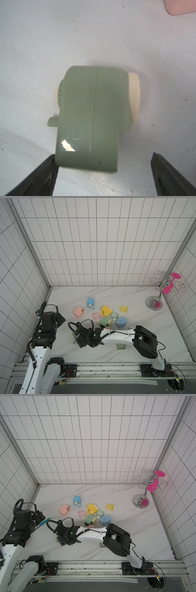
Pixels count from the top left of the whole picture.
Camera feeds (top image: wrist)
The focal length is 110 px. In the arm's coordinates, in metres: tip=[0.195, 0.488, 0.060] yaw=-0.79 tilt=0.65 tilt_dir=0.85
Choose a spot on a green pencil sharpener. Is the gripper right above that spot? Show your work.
Green pencil sharpener: pixel (93, 110)
Spot straight below the gripper: (105, 160)
Offset right in the image ≈ -0.009 m
Offset up in the image ≈ 0.040 m
Image right, in the arm's axes = (cos(yaw), sin(yaw)) = (cos(-0.79), sin(-0.79)) = (0.704, -0.710)
Image up, in the arm's axes = (-sin(yaw), cos(yaw)) = (0.710, 0.704)
Move = offset right * image right + offset up * image up = -0.009 * (0.704, -0.710) + 0.040 * (0.710, 0.704) = (0.022, 0.035) m
Target = tip + move = (0.195, 0.488) + (0.022, 0.035) = (0.217, 0.523) m
Distance to move = sqrt(0.022^2 + 0.035^2) = 0.041 m
Lined up (within 0.02 m)? 0.041 >= 0.02, so no
